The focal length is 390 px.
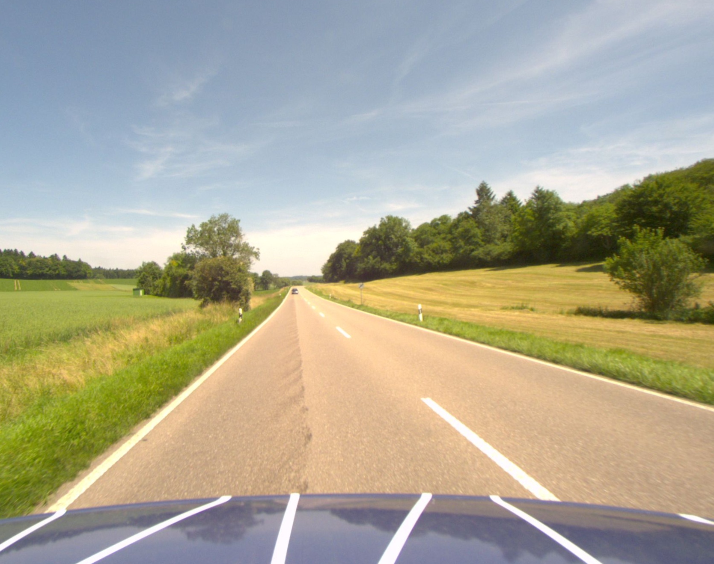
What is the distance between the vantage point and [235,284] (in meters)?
33.0

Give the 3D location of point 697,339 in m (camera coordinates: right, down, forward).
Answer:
(14.79, 2.64, 20.02)

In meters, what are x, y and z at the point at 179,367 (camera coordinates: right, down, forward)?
(-3.91, 1.86, 7.87)

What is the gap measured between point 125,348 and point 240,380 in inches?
318

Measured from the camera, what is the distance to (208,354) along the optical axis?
9.86m

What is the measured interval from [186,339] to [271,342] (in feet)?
18.3

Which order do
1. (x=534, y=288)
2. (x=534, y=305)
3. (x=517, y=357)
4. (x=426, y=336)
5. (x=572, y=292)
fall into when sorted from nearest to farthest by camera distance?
1. (x=517, y=357)
2. (x=426, y=336)
3. (x=534, y=305)
4. (x=572, y=292)
5. (x=534, y=288)

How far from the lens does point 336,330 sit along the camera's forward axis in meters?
16.8

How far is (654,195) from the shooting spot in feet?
235

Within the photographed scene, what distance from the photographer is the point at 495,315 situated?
35.0 metres

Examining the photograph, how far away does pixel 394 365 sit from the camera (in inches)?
356

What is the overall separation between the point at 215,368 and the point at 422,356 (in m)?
5.31

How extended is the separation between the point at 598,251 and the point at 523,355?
8968 cm

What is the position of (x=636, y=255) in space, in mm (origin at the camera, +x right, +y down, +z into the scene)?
(19719, -1828, 32201)

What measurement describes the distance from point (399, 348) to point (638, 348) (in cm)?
1058

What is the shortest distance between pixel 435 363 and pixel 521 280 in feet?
236

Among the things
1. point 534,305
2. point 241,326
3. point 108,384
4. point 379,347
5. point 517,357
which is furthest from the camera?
point 534,305

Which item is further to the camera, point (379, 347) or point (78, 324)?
point (78, 324)

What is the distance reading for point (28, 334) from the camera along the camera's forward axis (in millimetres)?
14467

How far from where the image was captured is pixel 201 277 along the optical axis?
3445cm

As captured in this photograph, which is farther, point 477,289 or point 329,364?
point 477,289

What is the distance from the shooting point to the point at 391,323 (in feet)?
68.7

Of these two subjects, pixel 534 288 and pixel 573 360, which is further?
pixel 534 288
